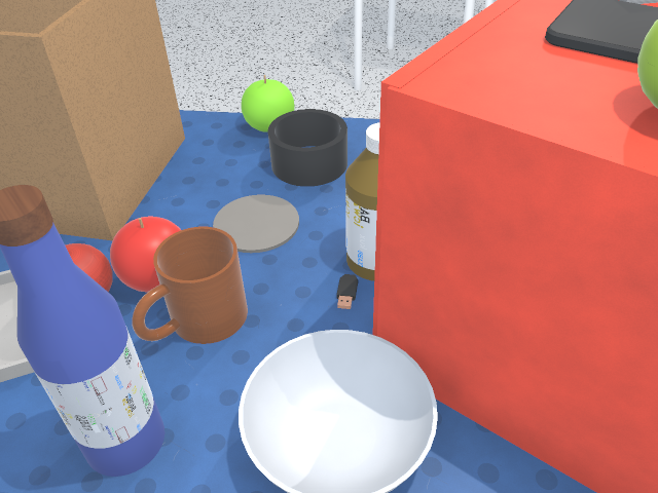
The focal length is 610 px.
Tell me if the mug near (x=198, y=300) is beyond 10 inches from the camera.
=> yes
Tell me if the coaster near (x=258, y=222) is beyond 60 inches from the camera.
=> no
Tell me if the bottle near (x=77, y=342) is beyond 8 inches from the camera.
=> yes
Tell me if the spot at (x=387, y=248) is beyond 10 inches from the camera.
=> yes
